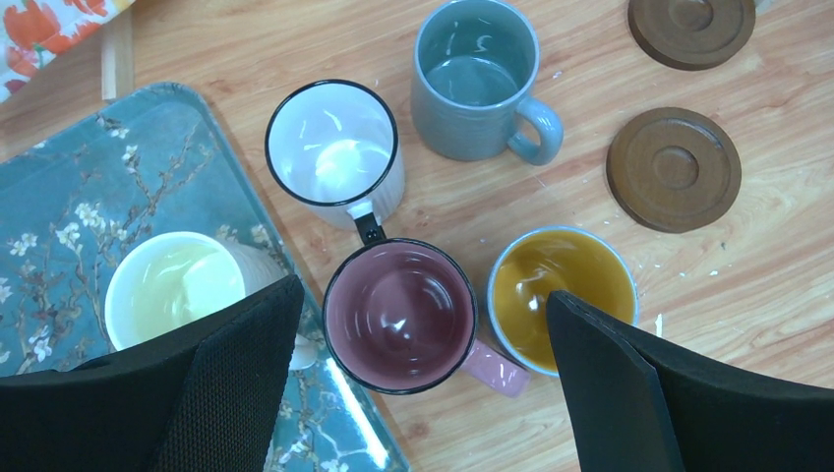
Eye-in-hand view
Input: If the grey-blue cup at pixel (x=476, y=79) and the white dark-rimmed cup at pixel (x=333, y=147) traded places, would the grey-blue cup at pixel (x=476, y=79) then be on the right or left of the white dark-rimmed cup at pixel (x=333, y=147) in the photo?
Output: Left.
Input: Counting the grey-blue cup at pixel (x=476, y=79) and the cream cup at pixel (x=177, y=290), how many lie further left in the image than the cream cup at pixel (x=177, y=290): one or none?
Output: None.
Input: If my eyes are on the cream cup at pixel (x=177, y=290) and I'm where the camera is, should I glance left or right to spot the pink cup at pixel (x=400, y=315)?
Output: Right.
